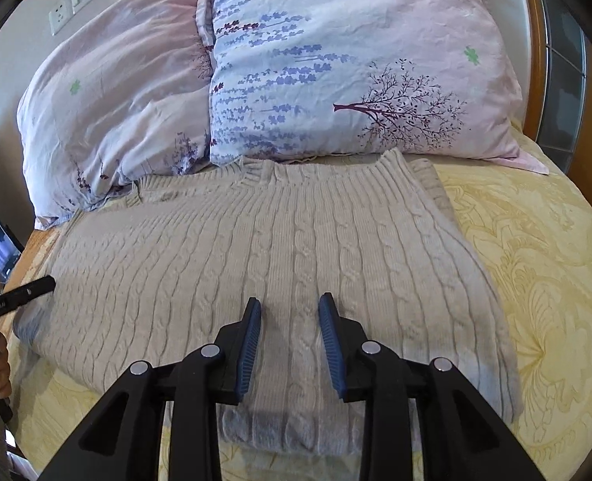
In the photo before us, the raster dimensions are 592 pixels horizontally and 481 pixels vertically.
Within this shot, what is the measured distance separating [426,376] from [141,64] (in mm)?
396

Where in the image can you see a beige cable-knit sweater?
(291, 224)

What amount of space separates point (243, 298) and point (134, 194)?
263 millimetres

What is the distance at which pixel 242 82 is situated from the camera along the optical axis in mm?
217

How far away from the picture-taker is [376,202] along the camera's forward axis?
0.557ft

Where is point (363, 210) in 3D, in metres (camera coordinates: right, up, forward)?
(0.048, 0.021, 0.166)

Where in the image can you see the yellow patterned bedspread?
(527, 263)

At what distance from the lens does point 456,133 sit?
0.200 m

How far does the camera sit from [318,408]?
0.086 meters

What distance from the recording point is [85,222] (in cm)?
23.6

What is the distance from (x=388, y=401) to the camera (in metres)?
0.053

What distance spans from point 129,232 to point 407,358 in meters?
0.244

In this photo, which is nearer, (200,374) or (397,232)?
(200,374)

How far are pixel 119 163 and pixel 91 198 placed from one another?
0.106m

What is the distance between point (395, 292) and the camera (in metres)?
0.116

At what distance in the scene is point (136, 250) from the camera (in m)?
0.171

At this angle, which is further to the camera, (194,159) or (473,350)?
(194,159)

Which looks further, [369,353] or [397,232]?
[397,232]

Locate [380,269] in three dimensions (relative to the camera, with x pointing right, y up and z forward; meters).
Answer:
(0.047, -0.016, 0.127)
